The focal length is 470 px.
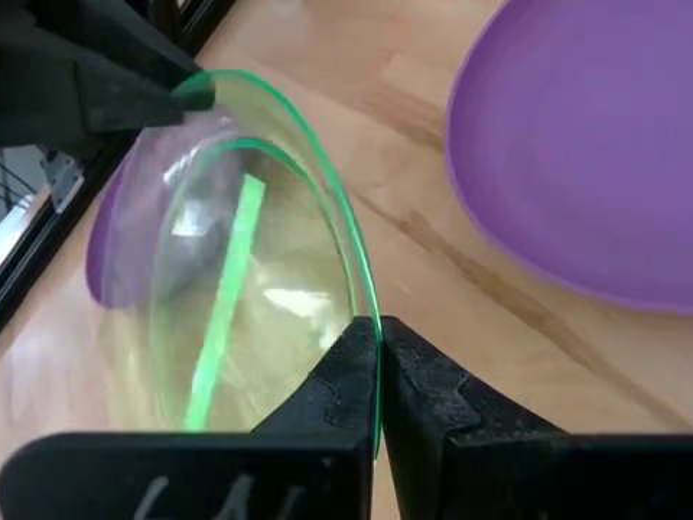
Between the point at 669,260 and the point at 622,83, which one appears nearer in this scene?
the point at 669,260

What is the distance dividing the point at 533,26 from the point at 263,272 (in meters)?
0.194

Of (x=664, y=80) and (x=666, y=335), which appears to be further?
(x=664, y=80)

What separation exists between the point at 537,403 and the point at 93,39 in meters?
0.214

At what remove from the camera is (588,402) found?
0.174m

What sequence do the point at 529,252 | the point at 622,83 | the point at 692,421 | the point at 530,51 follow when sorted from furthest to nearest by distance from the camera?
the point at 530,51
the point at 622,83
the point at 529,252
the point at 692,421

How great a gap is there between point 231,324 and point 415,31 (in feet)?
0.825

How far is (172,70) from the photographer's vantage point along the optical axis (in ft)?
0.522

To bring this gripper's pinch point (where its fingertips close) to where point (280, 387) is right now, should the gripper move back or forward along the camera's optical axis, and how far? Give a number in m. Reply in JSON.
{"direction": "forward", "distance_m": 0.043}

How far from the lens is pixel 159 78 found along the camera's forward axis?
0.529 feet

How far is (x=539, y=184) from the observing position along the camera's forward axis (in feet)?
0.698

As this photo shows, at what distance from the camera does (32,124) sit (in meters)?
0.151

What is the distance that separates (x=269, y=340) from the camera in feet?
0.521

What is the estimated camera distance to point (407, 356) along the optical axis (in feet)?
0.275

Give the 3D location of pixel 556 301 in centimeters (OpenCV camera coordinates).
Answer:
(8.7, 1.7, 19.5)

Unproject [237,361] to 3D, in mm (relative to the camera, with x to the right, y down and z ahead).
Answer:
(-39, 36, 164)

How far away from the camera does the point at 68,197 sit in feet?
1.650

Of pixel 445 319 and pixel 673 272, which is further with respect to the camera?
pixel 445 319

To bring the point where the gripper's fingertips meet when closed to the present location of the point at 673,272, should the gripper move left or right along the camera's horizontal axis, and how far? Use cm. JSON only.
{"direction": "right", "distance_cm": 10.6}

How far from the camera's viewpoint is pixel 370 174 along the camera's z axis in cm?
28.8

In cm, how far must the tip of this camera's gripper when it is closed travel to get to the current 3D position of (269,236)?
7.1

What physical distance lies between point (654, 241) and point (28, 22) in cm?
22.4

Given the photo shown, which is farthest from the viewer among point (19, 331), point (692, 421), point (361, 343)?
point (19, 331)

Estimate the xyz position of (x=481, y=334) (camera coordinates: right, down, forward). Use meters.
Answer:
(0.059, 0.033, 0.207)

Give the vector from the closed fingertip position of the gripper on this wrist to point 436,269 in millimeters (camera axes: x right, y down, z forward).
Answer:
(37, -15, 124)

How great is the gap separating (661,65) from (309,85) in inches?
9.40

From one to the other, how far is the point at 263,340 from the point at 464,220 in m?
0.125
